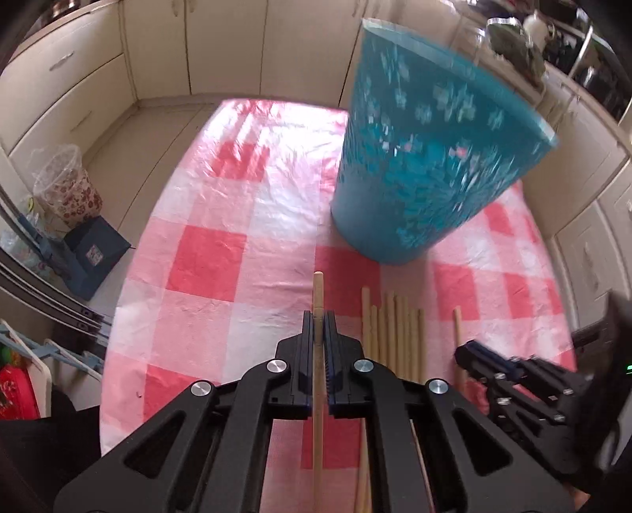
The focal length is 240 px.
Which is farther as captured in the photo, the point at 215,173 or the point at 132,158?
the point at 132,158

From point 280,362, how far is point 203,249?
14.0cm

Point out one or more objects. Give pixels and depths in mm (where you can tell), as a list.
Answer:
- teal cut-out basket (427, 150): 89 mm
- blue stand (95, 253)
- red-and-white checked tablecloth (221, 253): 188 mm
- plastic liner (67, 186)

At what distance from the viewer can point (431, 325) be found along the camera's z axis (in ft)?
0.633

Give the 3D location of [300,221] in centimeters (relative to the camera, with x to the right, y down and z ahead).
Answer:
(-1.2, -3.2, 21.8)

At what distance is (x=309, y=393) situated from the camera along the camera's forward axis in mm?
68

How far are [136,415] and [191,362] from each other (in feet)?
0.217

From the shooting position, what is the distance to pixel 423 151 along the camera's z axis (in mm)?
90

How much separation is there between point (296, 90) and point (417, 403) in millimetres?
1166

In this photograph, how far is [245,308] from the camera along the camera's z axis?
172 mm

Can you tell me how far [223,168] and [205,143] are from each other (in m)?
0.049

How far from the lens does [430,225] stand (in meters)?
0.129

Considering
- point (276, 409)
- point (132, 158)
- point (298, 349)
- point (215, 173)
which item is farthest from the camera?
point (132, 158)

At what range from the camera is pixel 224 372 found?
0.147 metres

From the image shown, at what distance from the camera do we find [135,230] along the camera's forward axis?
63.4 cm

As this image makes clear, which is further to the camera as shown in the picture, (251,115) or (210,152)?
(251,115)

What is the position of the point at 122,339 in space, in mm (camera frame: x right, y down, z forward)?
(-145, 63, 134)

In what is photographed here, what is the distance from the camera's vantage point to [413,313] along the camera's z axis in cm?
19.6
